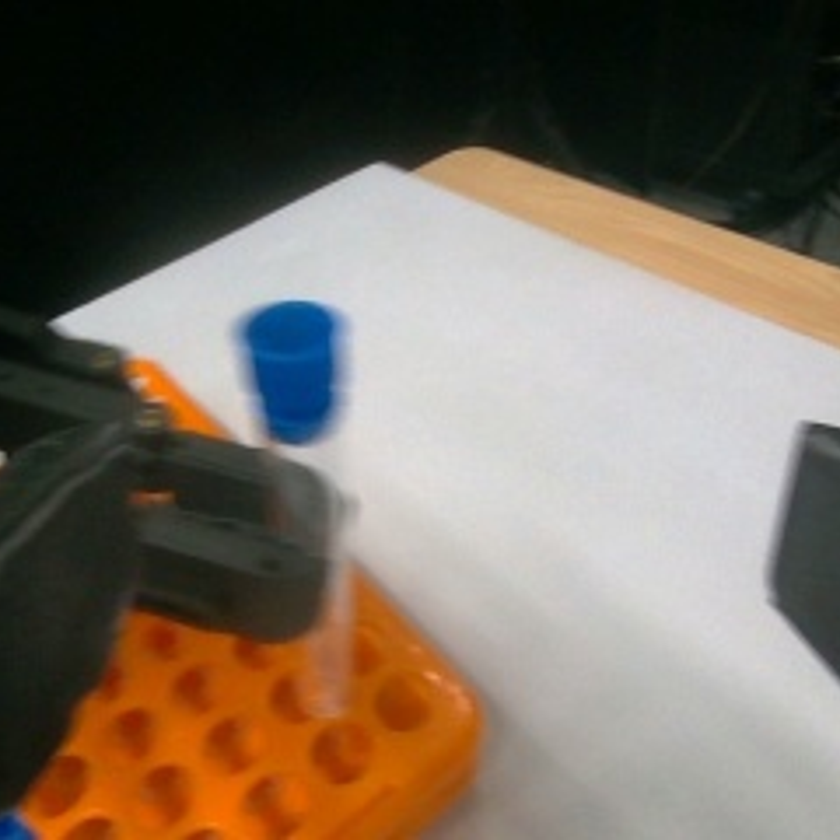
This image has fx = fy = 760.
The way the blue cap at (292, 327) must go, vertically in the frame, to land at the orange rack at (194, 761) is down.
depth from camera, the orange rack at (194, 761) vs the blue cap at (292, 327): farther
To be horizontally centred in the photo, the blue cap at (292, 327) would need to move right.
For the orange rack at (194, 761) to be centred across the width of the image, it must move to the right.
